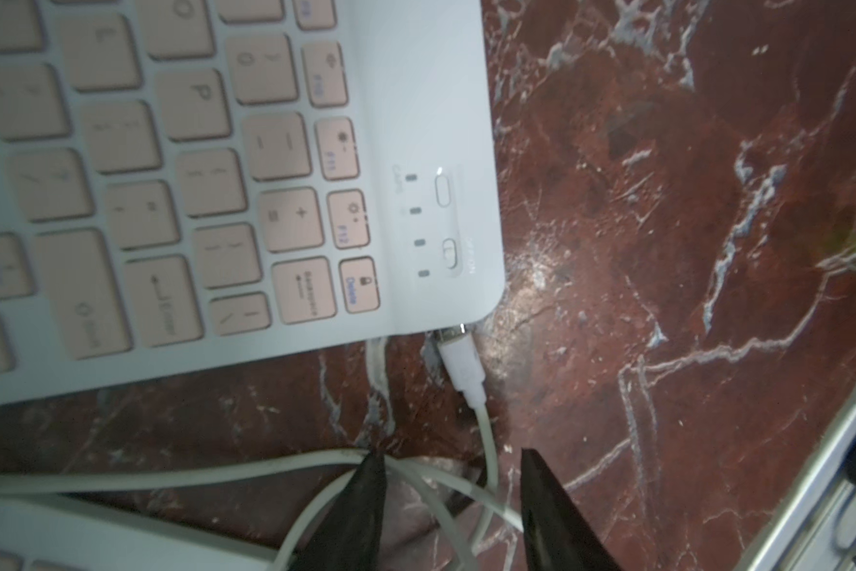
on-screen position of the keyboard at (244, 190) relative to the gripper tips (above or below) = above
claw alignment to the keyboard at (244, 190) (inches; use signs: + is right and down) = -2, -3
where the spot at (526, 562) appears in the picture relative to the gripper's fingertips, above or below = below
